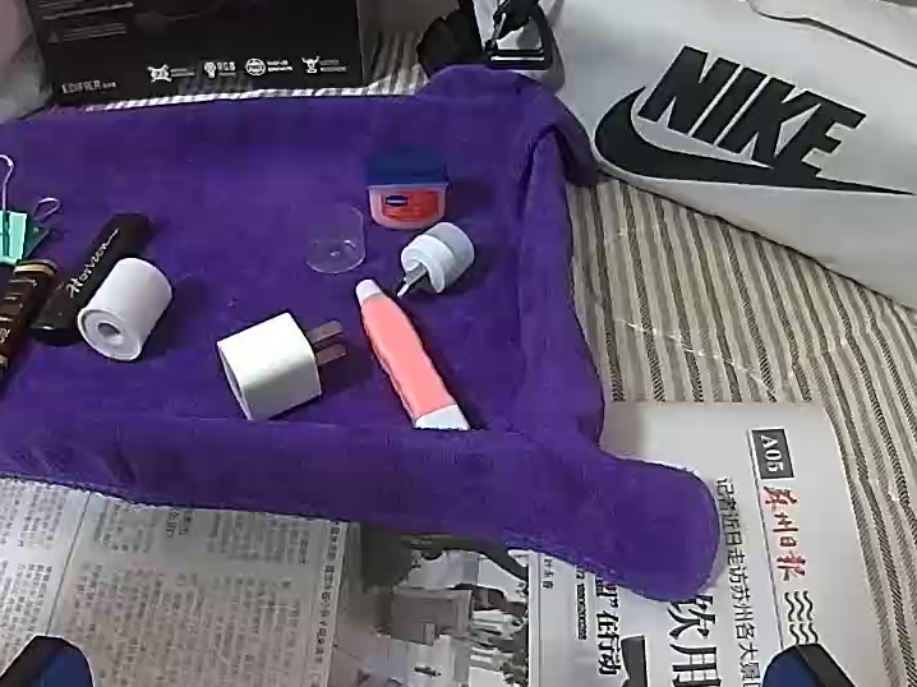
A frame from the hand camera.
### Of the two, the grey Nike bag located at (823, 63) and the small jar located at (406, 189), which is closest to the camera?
The closer one is the grey Nike bag.

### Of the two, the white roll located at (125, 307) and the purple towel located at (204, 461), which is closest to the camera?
The closer one is the purple towel.

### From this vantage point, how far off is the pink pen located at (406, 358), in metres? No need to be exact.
Somewhere near 0.29 m.

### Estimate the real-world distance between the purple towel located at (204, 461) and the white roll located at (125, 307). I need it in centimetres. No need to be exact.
They're about 9 cm apart.

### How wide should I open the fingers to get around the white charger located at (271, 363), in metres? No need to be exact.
I'd put it at 0.03 m.

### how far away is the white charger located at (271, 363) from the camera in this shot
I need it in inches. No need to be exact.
About 11 in from the camera.

